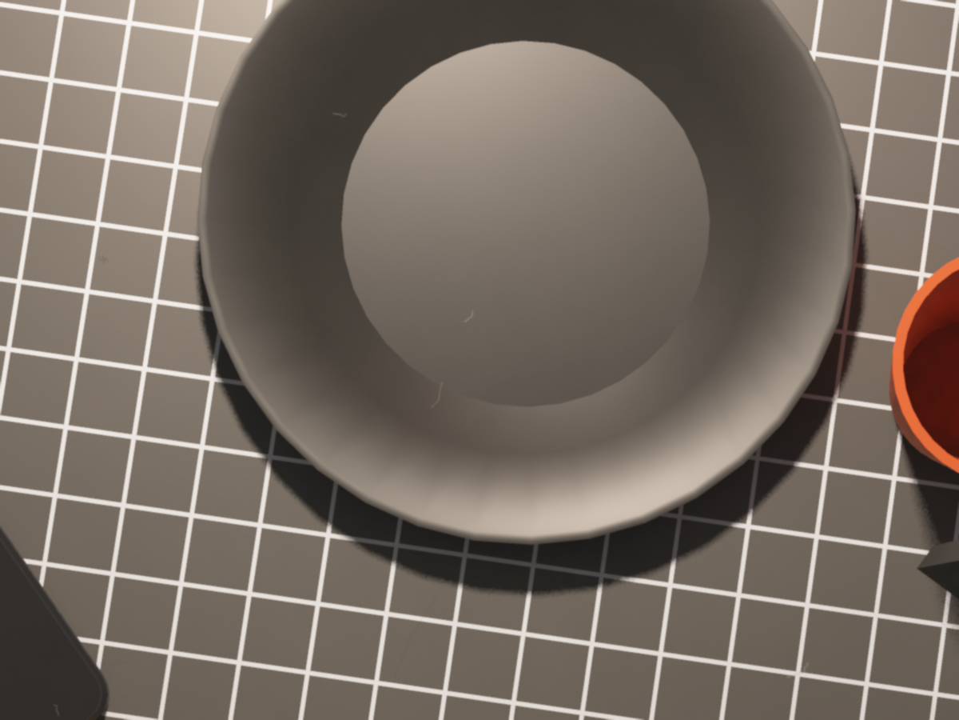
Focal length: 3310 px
camera range to the plate at (526, 250): 1032 mm.
the surface at (693, 22) depth (from camera): 1028 mm.
distance from camera to the surface at (897, 347): 942 mm.
the surface at (714, 401) to the surface at (857, 313) straight line: 56 mm.
camera depth of the surface at (714, 401): 1017 mm.
depth of the surface at (77, 546): 1028 mm.
